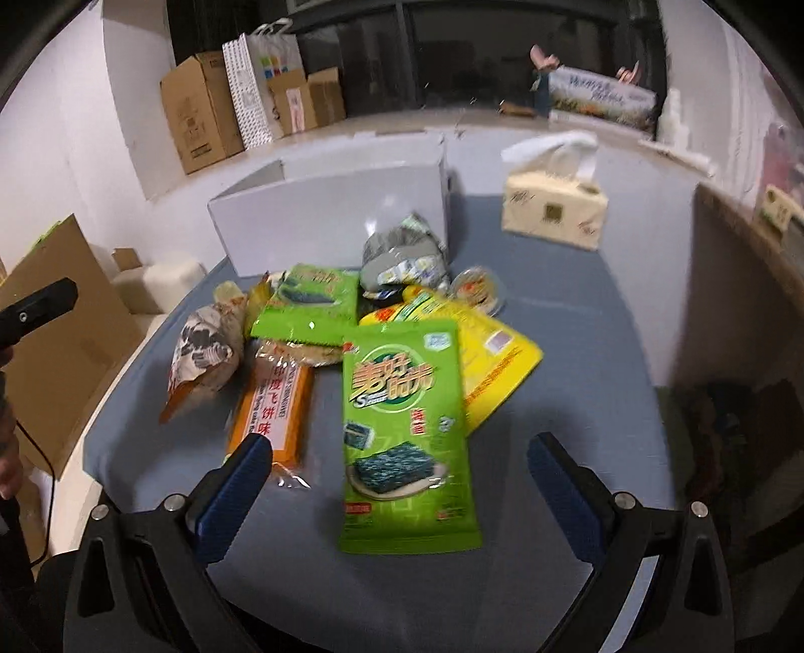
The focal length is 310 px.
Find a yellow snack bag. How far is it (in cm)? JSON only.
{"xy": [498, 356], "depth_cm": 19.9}
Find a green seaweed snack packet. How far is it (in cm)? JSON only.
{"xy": [408, 486], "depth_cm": 15.4}
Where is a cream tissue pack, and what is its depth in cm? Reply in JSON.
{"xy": [551, 198], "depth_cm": 30.5}
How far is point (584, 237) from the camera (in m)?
0.32
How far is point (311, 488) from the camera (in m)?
0.18
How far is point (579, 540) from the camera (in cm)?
6.0
